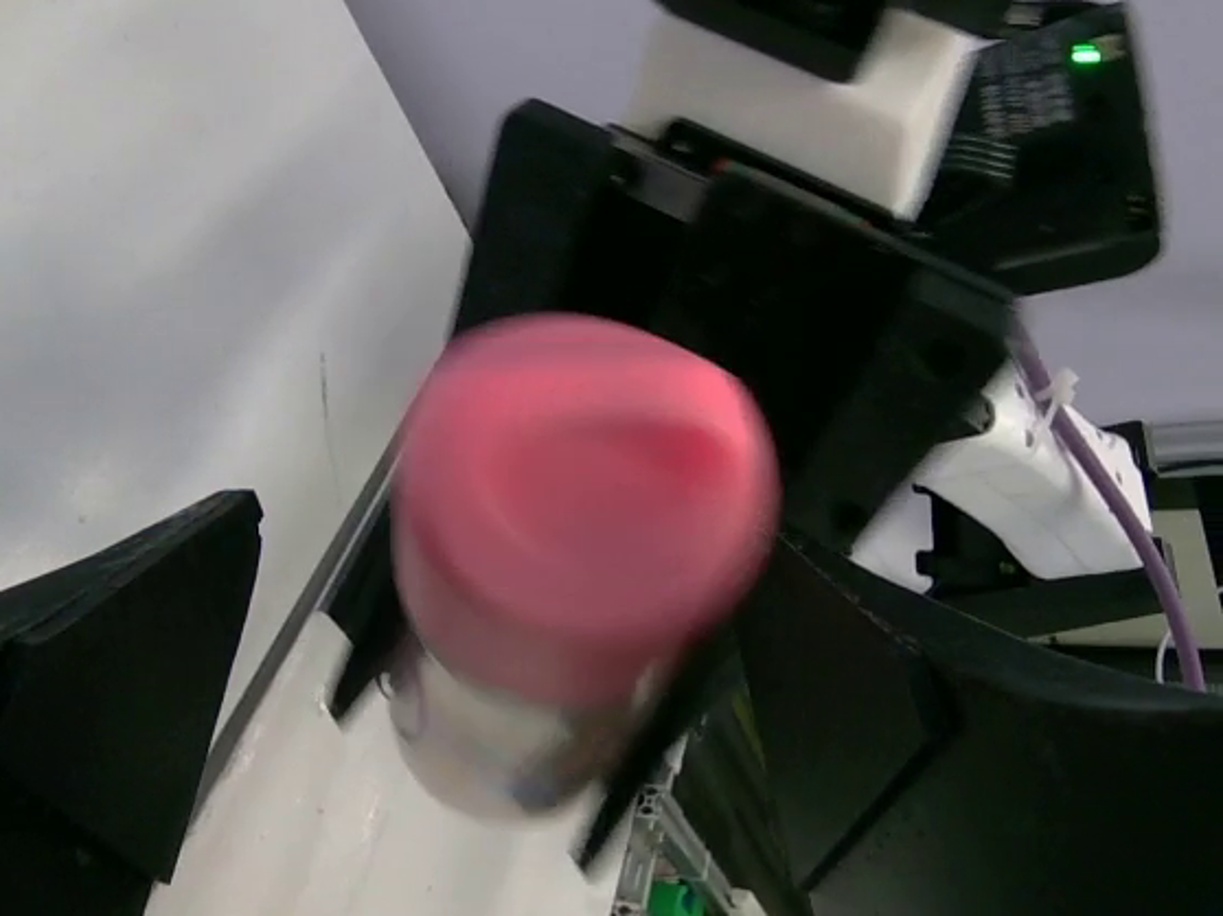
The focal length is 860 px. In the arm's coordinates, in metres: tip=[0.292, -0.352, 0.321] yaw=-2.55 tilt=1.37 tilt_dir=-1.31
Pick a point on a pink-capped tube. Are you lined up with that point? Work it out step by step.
Pink-capped tube: at (588, 487)
Where the gripper would land if lowered straight down: left of the image
Gap right in the image ≈ -0.030 m (measured in the arm's xy plane; from this camera angle, the point appears right of the landing spot)
Gap up in the image ≈ -0.005 m
Image right, in the arm's axes = (cos(yaw), sin(yaw)) = (cos(-2.55), sin(-2.55)) = (-0.830, -0.558)
Image up, in the arm's axes = (-sin(yaw), cos(yaw)) = (0.558, -0.830)
Move = gap right × image right + gap up × image up = -0.030 × (-0.830, -0.558) + (-0.005) × (0.558, -0.830) = (0.022, 0.021) m
Goal = tip + move = (0.292, -0.352) + (0.022, 0.021) = (0.314, -0.331) m
Length of the move = √(0.022² + 0.021²) = 0.030 m
Lined up (within 0.02 m)? 0.030 ≥ 0.02, so no
